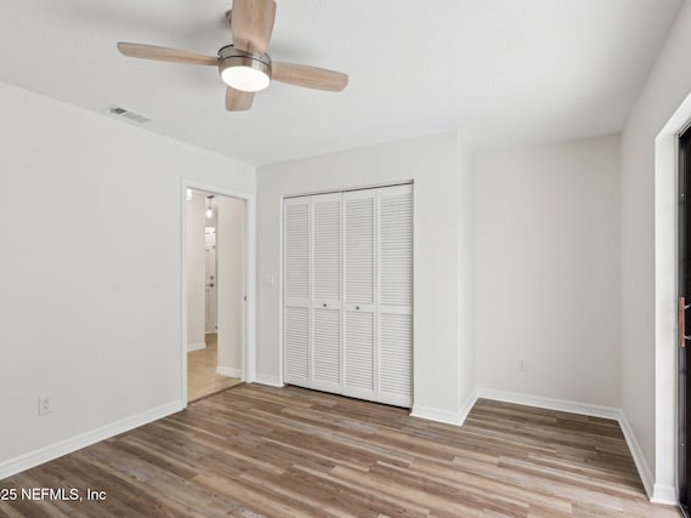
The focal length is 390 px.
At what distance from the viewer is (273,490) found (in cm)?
227

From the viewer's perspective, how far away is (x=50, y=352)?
8.89 ft

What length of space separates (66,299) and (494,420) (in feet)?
11.1

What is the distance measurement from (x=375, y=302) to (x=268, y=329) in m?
1.33

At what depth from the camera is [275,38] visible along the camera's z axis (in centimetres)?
195

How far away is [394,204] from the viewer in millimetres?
3545

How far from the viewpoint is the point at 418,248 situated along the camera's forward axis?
11.0 ft

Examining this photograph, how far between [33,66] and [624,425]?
4623 millimetres

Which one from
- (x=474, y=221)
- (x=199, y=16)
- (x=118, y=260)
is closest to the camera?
(x=199, y=16)

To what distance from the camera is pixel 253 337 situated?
14.2 ft

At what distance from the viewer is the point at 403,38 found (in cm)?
192

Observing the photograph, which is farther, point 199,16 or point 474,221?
point 474,221

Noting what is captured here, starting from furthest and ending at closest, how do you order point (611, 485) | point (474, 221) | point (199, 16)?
point (474, 221)
point (611, 485)
point (199, 16)

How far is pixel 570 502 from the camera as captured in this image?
6.88ft

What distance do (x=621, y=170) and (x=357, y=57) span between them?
8.15 feet

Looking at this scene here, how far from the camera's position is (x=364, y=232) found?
3.72 metres

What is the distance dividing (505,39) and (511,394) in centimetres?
305

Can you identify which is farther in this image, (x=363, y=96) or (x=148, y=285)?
(x=148, y=285)

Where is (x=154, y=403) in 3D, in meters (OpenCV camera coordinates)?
(-1.60, 1.22, 3.36)

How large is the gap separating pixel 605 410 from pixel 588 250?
1.38 m

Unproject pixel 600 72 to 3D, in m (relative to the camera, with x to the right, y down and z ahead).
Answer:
(1.48, -1.08, 2.20)

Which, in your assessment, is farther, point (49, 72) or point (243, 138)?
point (243, 138)

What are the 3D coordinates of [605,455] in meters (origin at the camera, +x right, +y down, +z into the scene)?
(1.78, 1.34, 2.60)
